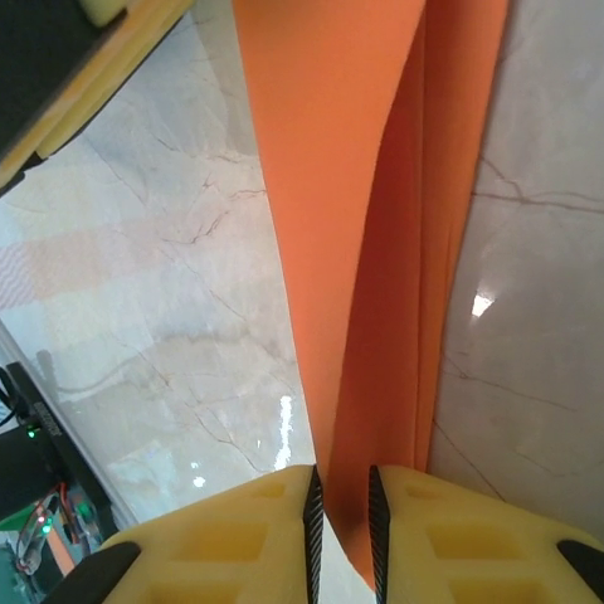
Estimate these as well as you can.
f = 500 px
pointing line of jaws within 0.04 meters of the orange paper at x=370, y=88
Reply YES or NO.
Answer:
NO.
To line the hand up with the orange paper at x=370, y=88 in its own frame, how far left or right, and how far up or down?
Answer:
Right by 0.003 meters; up by 0.069 meters.
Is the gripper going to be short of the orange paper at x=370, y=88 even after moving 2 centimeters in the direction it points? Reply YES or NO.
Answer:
NO.
